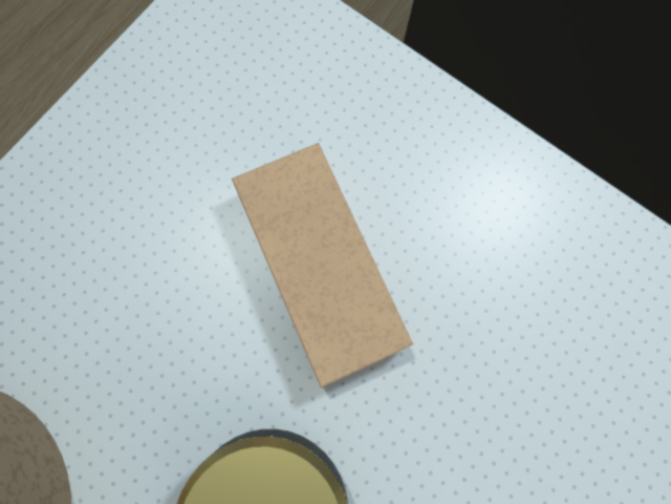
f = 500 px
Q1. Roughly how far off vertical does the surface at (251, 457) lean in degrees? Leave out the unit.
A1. 90

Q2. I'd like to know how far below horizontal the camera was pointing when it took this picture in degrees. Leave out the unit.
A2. 78

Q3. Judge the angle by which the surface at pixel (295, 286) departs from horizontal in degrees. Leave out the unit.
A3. 0

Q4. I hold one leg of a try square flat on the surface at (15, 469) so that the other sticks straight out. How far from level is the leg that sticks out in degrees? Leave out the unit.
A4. 0

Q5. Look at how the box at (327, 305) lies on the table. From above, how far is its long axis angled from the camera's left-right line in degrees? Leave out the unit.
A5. 66

